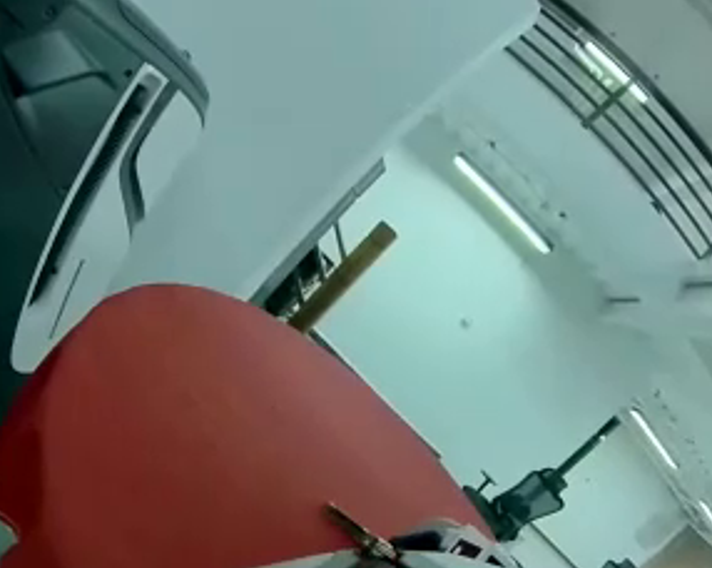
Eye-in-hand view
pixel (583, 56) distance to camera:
2.47 metres
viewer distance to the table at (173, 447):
0.33 metres
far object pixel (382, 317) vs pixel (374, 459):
pixel (382, 317)
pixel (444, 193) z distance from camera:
3.65 metres
